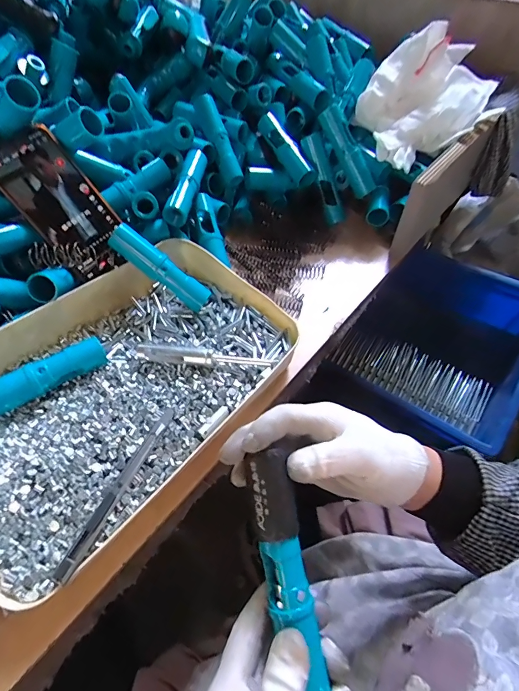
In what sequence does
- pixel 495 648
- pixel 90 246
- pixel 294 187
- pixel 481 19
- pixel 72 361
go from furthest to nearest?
pixel 481 19
pixel 294 187
pixel 90 246
pixel 72 361
pixel 495 648

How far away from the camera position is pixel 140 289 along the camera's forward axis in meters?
0.452

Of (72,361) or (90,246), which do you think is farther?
(90,246)

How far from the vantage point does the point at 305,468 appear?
0.887 ft

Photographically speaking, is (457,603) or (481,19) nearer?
(457,603)

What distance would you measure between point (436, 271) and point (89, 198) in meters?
0.572

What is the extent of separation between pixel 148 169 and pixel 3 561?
1.361 ft

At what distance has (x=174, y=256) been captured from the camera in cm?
46.7

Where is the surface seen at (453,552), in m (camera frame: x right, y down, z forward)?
(0.165, 0.177, 0.316)

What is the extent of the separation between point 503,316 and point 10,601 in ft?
2.556

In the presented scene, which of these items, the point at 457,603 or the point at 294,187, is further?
the point at 294,187

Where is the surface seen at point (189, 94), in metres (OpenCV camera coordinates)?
(-0.114, -0.406, 0.597)

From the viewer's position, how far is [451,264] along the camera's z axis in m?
0.650

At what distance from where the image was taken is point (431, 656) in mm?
230

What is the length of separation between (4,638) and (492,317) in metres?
0.794

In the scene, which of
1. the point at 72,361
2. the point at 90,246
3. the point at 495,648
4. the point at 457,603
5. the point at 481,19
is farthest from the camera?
the point at 481,19

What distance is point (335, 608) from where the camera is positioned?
1.364 feet

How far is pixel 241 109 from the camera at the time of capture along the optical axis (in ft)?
1.845

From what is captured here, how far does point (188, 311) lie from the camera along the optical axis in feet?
1.399

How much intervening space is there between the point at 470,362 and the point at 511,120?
0.430m

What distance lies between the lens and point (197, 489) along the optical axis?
0.343m

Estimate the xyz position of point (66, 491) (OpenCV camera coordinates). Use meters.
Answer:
(-0.150, 0.114, 0.282)

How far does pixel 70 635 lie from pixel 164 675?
0.639ft
